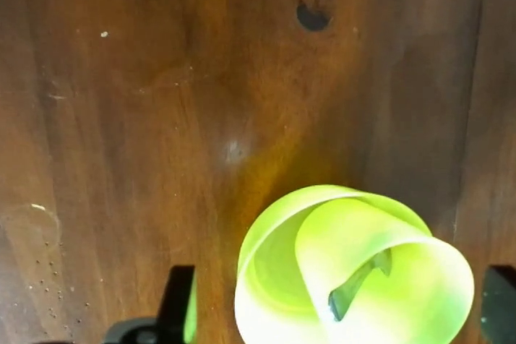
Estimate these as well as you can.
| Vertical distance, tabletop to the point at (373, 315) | 0.059 metres |
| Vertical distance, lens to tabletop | 0.285 metres |
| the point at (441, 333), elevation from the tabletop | 0.084 metres |
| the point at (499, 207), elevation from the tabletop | 0.000 metres |
